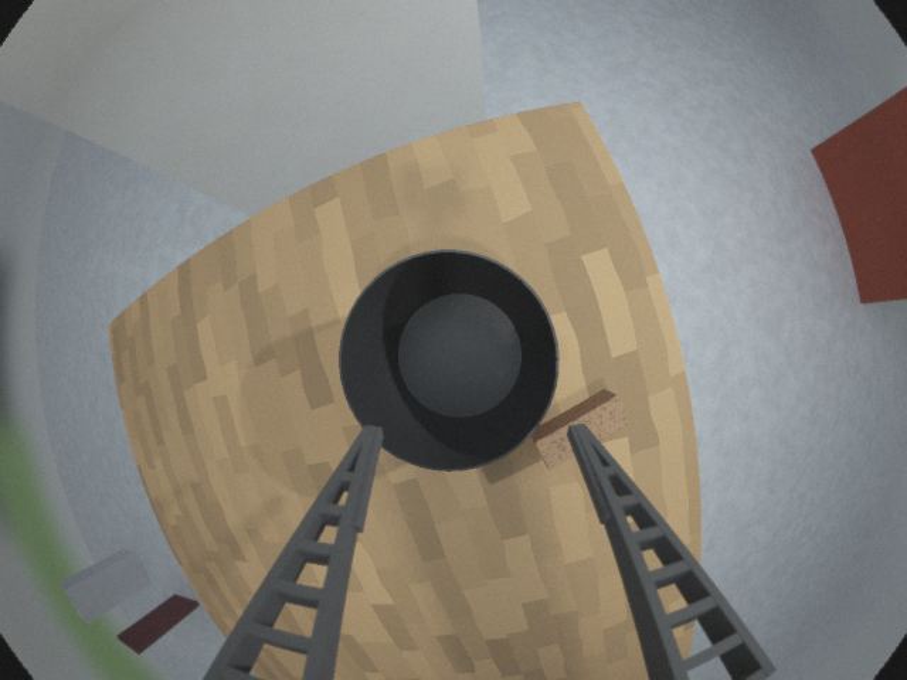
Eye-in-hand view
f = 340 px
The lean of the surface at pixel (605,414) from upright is 89 deg.
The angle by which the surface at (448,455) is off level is 87 deg.
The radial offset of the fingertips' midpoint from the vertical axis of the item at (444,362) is 2.8 centimetres.
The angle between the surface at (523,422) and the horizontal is 87 deg.
